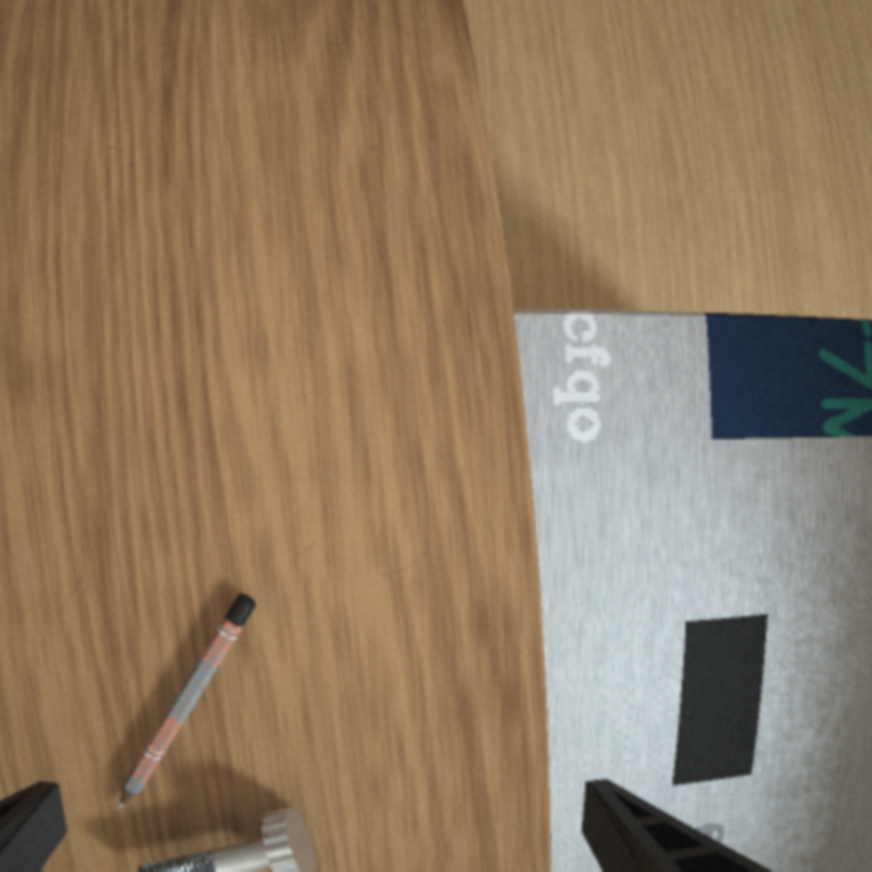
Q: How far do I shift left or right to line up with the bolt? No need to be exact. Don't use digits.
A: Left two centimetres.
Q: which way to nudge the arm for the pencil, left or right
A: Left.
Q: left/right + up/down from the gripper axis to the point at x=427, y=217
No need to be exact. Don't use digits.
A: Right three centimetres, up fifteen centimetres.
Q: my fingertips and the point at x=860, y=776, less than 60 centimetres apart?
A: Yes.
Q: If I wanted my jaws lined up with the point at x=593, y=716, how far would I slide sideways? No need to be exact. Don't use digits.
A: Right nine centimetres.
Q: Check the wrist cam and decide if the hand goes up or down to aim at the bolt.
A: Down.
Q: Tell me the distance between the camera and the bolt. No need to be exact. Don't use digits.
A: Twenty-two centimetres.
